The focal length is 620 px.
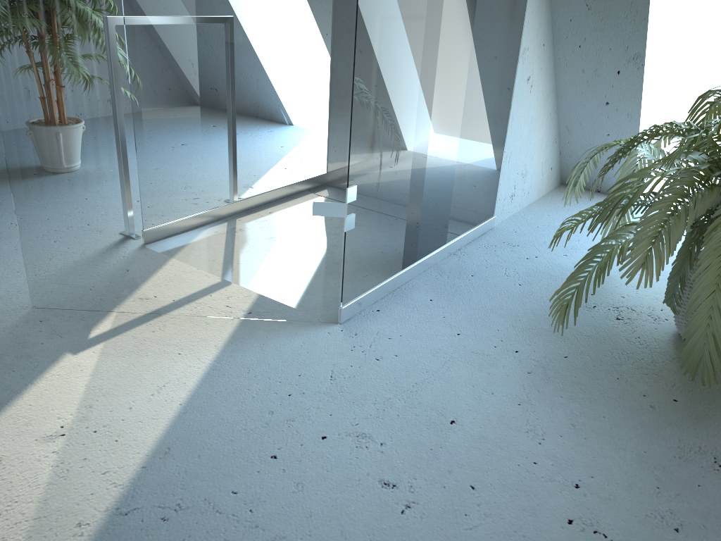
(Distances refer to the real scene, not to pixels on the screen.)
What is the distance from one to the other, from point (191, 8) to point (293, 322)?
0.98 metres

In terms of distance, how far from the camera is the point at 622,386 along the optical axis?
183cm

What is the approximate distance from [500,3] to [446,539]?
194 cm

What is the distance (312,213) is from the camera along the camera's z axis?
190cm

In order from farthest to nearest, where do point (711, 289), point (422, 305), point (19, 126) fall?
point (422, 305) → point (19, 126) → point (711, 289)

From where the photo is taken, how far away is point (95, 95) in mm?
1757

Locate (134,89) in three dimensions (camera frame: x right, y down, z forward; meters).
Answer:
(-0.63, -0.51, 1.75)

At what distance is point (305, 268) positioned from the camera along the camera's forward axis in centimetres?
198

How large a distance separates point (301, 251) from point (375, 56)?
0.62 metres

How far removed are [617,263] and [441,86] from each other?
2.88ft

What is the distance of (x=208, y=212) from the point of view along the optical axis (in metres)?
1.90

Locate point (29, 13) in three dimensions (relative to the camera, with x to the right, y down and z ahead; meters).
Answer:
(-0.88, -0.69, 1.67)

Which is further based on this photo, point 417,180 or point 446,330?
point 417,180

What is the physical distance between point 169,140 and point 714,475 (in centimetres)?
168

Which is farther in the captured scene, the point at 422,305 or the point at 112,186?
the point at 422,305

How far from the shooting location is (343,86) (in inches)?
68.8

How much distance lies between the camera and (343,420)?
161 centimetres

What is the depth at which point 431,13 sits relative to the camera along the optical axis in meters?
1.99

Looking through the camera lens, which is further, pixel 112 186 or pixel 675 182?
pixel 112 186

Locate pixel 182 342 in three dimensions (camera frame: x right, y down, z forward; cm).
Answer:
(-54, 22, 190)

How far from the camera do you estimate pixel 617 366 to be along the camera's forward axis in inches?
75.9

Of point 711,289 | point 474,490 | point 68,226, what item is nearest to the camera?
point 474,490

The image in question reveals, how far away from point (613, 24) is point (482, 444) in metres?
2.06
